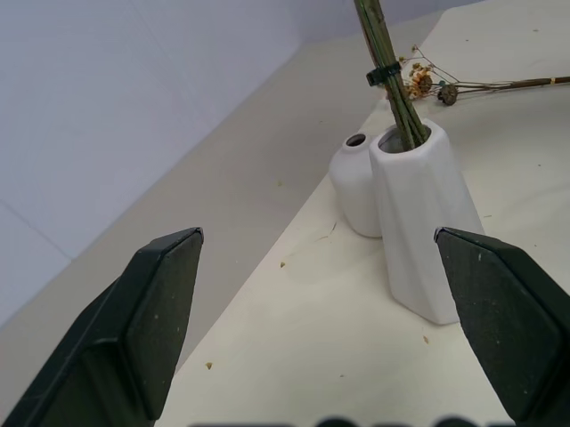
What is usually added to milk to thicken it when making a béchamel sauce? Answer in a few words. A roux of butter and flour
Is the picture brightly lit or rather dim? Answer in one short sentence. The picture is rather dim, with soft, muted light.
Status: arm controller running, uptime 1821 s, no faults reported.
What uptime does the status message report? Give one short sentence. The reported uptime is 1821 s.
Between pixel (316, 305) and pixel (192, 252), what's closest to the camera? pixel (192, 252)
Estimate the distance between the camera and the shorter round white vase at (355, 182). 0.31 m
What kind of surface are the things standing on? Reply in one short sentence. They are on a pale, flat surface with a few small bits of debris scattered on it.
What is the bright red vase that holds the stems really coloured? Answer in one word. White
